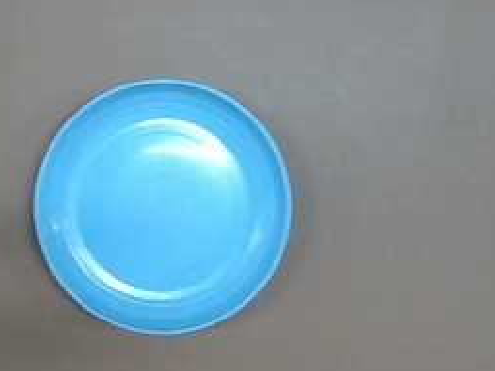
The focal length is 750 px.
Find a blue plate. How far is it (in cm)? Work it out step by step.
Pixel: (162, 187)
Endpoints: (35, 206), (290, 206)
Size in pixels = 290 - 35 = 255 px
True size ≈ 19.6 cm
Depth = focal length · true size / size in pixels = 750 · 19.6 / 255 = 57.6 cm
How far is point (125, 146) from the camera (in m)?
0.590
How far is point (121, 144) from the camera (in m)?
0.590
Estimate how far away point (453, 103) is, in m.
0.601
